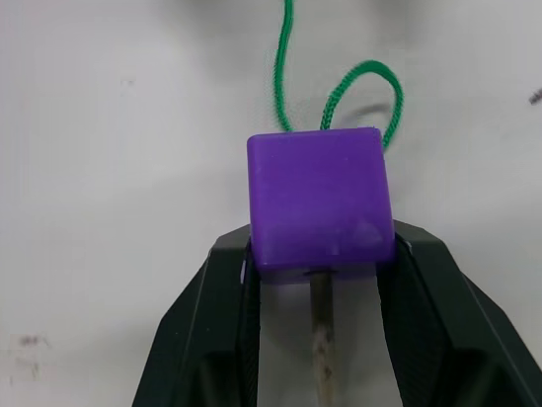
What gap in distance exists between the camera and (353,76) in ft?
0.364

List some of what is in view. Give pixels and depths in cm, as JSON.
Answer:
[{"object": "purple cube", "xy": [319, 197], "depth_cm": 7.8}]

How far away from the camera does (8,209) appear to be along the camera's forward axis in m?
0.106

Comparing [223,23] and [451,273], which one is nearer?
[451,273]

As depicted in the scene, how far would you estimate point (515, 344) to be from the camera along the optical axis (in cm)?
6.0

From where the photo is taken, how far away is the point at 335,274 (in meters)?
0.084

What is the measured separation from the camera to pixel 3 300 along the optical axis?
99 millimetres

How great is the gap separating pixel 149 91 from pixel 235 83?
0.026 metres

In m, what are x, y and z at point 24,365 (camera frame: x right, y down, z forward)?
(-0.061, 0.040, 0.095)

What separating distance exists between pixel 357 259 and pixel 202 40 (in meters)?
0.084

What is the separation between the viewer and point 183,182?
0.106 m

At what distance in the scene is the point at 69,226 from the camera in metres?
0.105

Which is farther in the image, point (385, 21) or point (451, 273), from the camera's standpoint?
point (385, 21)

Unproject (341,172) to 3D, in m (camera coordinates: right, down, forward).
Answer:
(0.015, -0.006, 0.080)

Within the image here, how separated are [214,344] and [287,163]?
39 millimetres

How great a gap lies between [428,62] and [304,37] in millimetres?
38

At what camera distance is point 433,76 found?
11.1 cm
